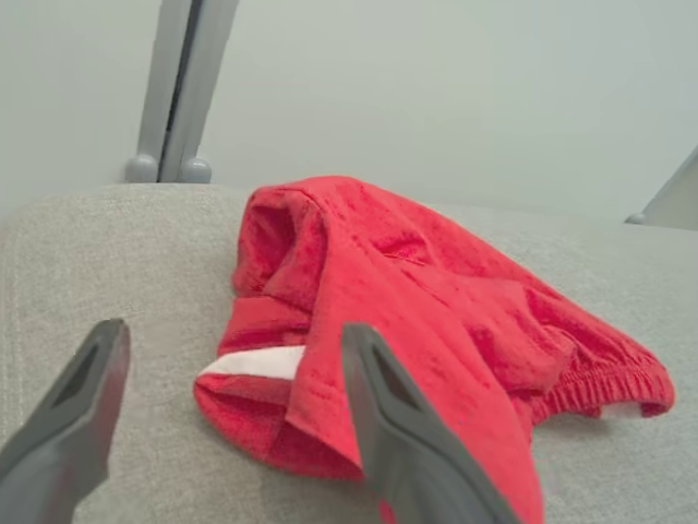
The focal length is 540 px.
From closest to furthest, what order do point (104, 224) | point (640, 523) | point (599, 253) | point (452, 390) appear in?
point (452, 390), point (640, 523), point (104, 224), point (599, 253)

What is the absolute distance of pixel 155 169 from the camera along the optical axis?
63.2 centimetres

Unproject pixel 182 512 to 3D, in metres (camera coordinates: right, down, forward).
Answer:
(-0.061, 0.094, 0.188)

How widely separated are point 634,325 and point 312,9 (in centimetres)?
44.5

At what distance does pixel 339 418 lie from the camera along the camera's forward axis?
169 mm

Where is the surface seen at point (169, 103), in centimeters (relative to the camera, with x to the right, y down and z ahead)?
(-20.4, -18.5, 60.1)

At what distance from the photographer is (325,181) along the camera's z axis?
0.297m

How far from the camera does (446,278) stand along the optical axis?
25.3 centimetres

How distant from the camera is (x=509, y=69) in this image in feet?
2.657

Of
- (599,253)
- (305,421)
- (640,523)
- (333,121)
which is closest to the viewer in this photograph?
(305,421)

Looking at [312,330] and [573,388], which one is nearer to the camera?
[312,330]

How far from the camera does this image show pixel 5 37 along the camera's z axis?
1.541 feet

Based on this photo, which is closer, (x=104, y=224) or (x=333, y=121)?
(x=104, y=224)

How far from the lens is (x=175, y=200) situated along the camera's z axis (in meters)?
0.355

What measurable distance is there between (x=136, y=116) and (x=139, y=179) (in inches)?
3.04

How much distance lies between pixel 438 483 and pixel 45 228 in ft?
1.004

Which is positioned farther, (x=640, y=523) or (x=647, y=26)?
(x=647, y=26)

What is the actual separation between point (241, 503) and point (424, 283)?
0.382 ft

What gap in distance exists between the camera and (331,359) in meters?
0.177

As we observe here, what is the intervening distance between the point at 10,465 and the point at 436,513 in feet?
0.190

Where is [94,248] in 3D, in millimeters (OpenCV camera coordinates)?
(-147, -9, 292)

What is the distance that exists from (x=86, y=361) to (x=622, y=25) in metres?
0.938

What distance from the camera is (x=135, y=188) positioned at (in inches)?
14.18
